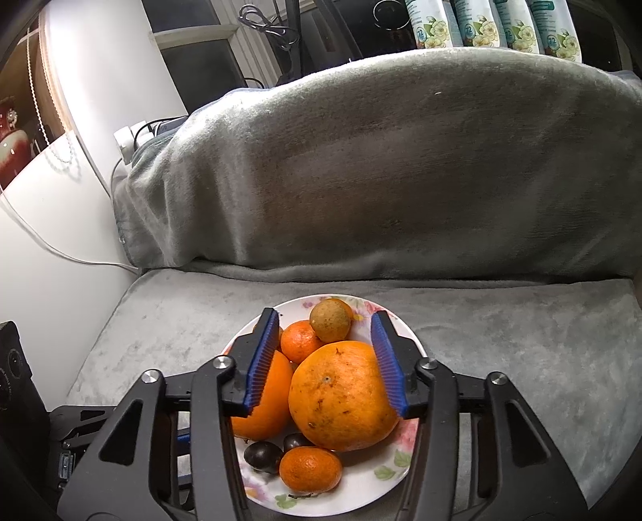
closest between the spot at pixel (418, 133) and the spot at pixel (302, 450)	The spot at pixel (302, 450)
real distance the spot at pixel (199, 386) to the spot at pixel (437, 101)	7 inches
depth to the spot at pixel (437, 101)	5 inches
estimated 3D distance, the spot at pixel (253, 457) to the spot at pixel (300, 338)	4 inches
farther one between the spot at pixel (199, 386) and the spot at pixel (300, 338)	The spot at pixel (300, 338)
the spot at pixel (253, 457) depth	5 inches
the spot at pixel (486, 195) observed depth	6 inches
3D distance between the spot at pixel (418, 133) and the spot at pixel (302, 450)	8 inches
